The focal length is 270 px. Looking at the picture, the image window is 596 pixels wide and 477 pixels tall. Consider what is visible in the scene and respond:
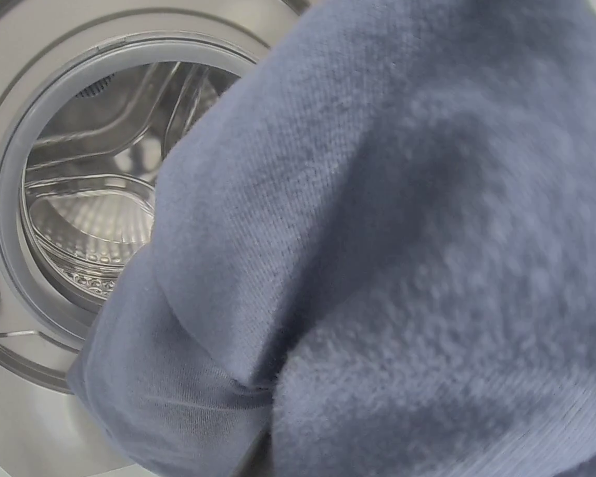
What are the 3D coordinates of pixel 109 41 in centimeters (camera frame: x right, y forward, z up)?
(-12.5, 13.3, 13.1)

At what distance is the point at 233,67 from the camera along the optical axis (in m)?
0.192

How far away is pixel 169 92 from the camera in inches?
15.84

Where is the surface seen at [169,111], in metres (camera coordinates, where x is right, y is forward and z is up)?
(-0.219, 0.413, 0.217)

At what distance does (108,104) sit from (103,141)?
0.193ft

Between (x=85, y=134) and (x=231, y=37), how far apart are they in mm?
331

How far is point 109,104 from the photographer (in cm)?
35.1

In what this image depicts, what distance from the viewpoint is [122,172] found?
1.372 ft

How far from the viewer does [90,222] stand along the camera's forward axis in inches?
16.39

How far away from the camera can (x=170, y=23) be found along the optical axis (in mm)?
153

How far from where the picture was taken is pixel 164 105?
1.326ft

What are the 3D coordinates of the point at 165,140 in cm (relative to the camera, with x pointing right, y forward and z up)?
(-23.1, 43.3, 17.1)

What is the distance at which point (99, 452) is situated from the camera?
277 millimetres

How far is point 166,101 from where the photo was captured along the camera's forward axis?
40.4 cm
